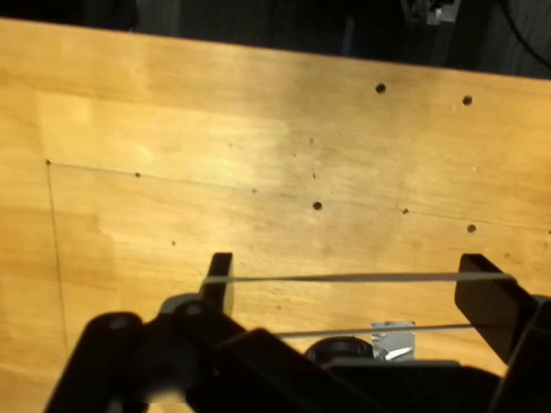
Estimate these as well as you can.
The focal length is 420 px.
From the viewpoint of this shot, is pixel [13, 229] under 9 inches away? Reply YES or NO.

NO

which one is more distant pixel [202, 274] or pixel [200, 105]

pixel [202, 274]

Find the distance between pixel [183, 201] and the camera.

around 18.0 inches

What depth would a depth sensor at the camera report for pixel [438, 257]?

around 17.7 inches

please estimate depth for pixel [118, 347]

around 3.8 inches

How far is pixel [183, 201] from pixel [118, 347]?

around 14.5 inches

Give me the range from the camera to pixel [461, 71].

around 15.1 inches

What distance separates pixel [200, 105] from pixel [461, 71]?

around 9.6 inches

